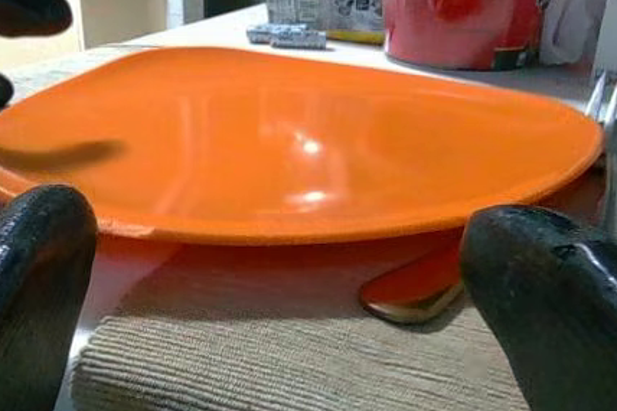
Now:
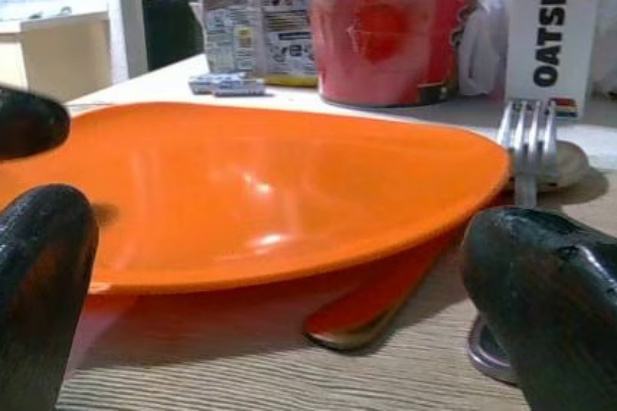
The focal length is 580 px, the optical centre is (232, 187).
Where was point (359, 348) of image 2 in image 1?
[421, 324]
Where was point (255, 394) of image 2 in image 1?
[303, 362]
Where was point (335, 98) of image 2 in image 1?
[401, 57]
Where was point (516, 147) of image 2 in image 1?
[607, 122]
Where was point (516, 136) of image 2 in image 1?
[608, 110]
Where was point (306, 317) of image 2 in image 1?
[363, 285]
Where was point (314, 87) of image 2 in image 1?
[380, 44]
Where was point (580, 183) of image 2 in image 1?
out of view
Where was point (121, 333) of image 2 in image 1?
[161, 282]
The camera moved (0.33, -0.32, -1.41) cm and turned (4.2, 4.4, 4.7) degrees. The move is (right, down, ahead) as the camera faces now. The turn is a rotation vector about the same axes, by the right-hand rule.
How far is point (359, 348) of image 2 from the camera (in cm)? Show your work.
In image 1: (421, 324)
Lens distortion: small
Corrected for the turn = (421, 324) rotated by (-4.2, -4.4, -4.7) degrees = (388, 352)
Disparity in x = 388 - 359 = 29 px
Pixels from centre = 388 - 232 = 156 px
Depth = (focal length × move right - pixels from centre × move ahead) / disparity = (580 × 0.33 - 156 × (-1.41)) / 29 = (191.4 - (-219.96)) / 29 = 411.36 / 29 = 14.2 cm
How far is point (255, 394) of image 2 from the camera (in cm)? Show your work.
In image 1: (303, 362)
Lens distortion: small
Corrected for the turn = (303, 362) rotated by (-4.2, -4.4, -4.7) degrees = (275, 403)
Disparity in x = 275 - 255 = 20 px
Pixels from centre = 275 - 232 = 43 px
Depth = (focal length × move right - pixels from centre × move ahead) / disparity = (580 × 0.33 - 43 × (-1.41)) / 20 = (191.4 - (-60.63)) / 20 = 252.03 / 20 = 12.6 cm
